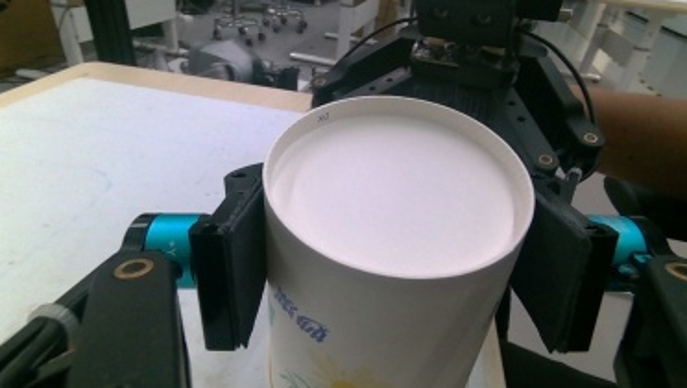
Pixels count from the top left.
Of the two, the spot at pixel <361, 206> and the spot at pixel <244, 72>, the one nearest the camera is the spot at pixel <361, 206>.
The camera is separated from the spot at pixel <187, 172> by 0.4 metres.
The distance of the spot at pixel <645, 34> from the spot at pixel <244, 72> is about 2.3 metres.
